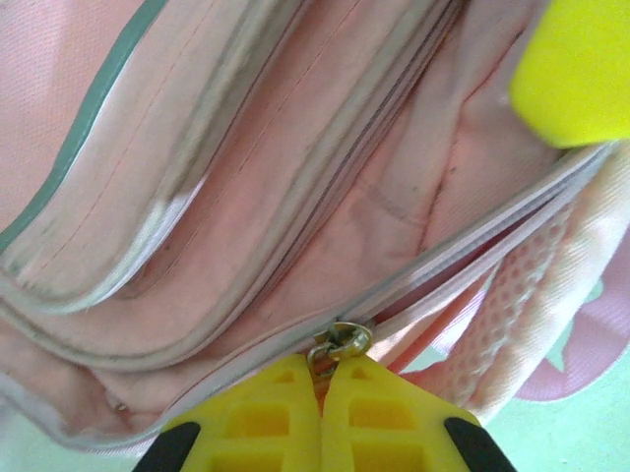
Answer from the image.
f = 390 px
1. Is the spot at pixel column 254, row 299 farther from the camera than the spot at pixel column 528, row 419, or is it the other way around? Tell me briefly.
It would be the spot at pixel column 528, row 419.
2. Need depth of the spot at pixel column 414, row 395 from the camera. (in inches) Tell me briefly.
3 in.
3. Which object, the spot at pixel column 248, row 271 or the spot at pixel column 550, row 396, has more distance to the camera? Tell me briefly.
The spot at pixel column 550, row 396 is the farther one.
